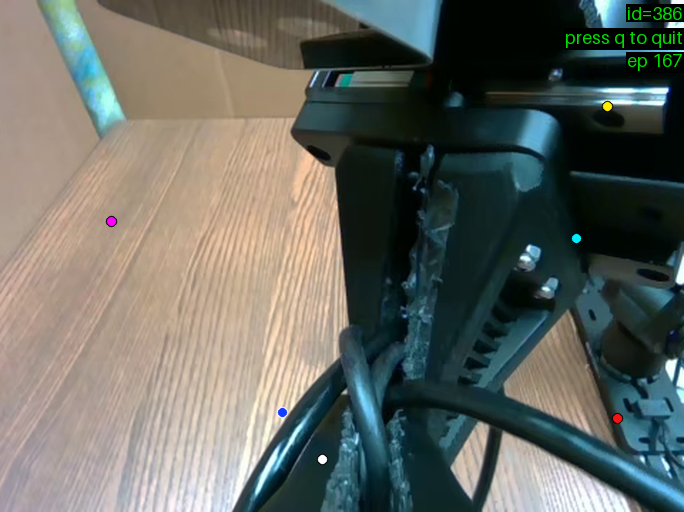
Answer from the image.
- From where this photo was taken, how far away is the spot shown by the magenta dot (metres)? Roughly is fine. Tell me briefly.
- Maybe 0.72 metres.
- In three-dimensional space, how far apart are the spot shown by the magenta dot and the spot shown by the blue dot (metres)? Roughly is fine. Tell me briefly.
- Around 0.43 metres.
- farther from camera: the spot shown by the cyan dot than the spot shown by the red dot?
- no
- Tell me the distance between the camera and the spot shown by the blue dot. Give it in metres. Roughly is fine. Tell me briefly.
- That's 0.49 metres.
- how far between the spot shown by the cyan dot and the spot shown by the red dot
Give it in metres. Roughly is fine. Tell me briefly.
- Around 0.42 metres.
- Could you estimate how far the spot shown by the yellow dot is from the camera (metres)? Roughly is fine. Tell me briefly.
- I'd estimate 0.08 metres.
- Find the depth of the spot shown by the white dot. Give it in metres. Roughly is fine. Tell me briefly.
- 0.07 metres from the camera.
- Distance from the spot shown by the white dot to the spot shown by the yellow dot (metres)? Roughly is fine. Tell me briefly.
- About 0.08 metres apart.
